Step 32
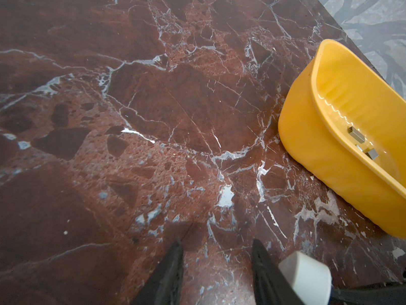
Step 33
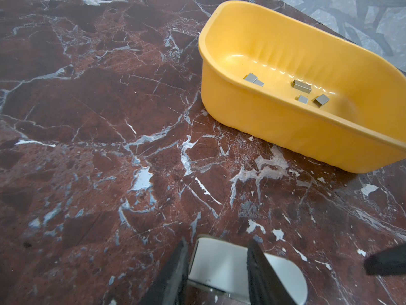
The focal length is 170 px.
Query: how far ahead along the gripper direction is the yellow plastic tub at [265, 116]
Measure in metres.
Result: 0.093 m
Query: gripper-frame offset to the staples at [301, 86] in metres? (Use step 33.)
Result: 0.129 m right, 0.054 m up, 0.206 m forward
